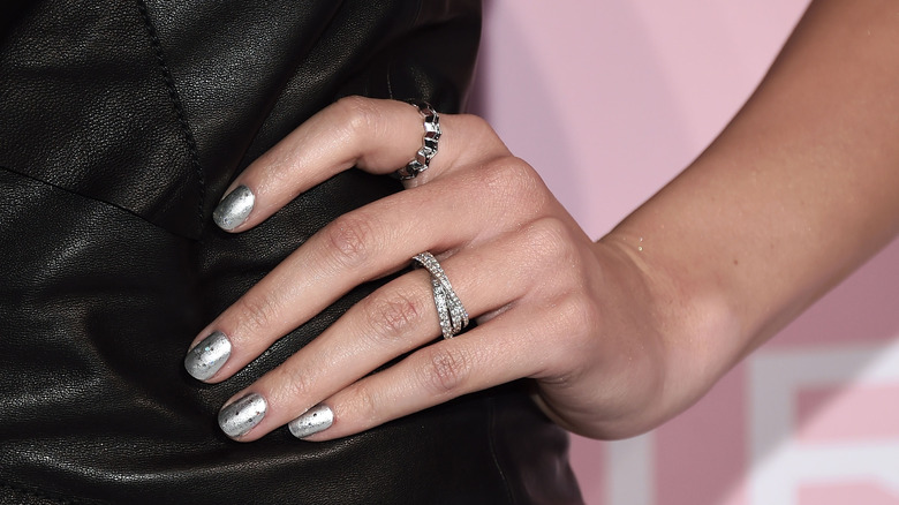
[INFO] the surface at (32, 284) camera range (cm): 28.9
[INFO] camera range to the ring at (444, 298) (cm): 32.2
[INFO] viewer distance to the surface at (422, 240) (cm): 32.1
